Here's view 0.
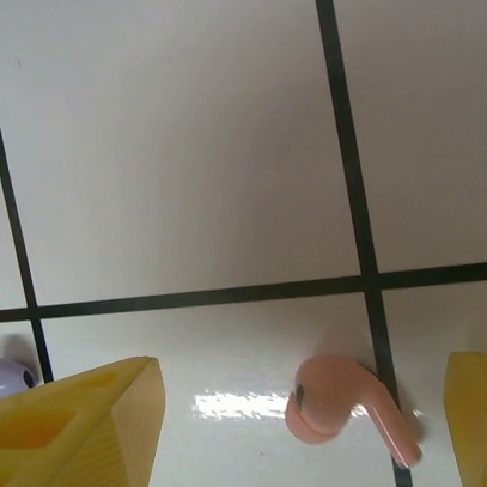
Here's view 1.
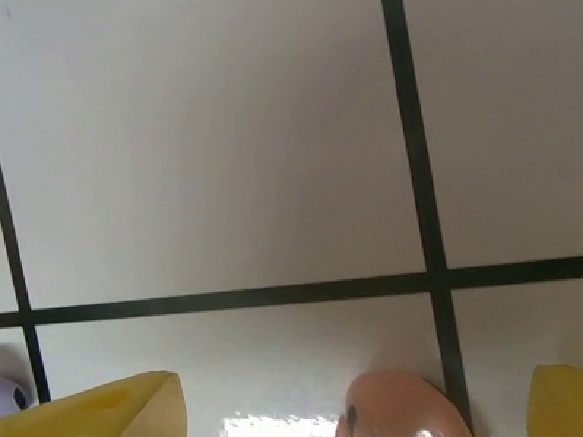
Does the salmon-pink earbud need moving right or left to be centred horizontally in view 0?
Left
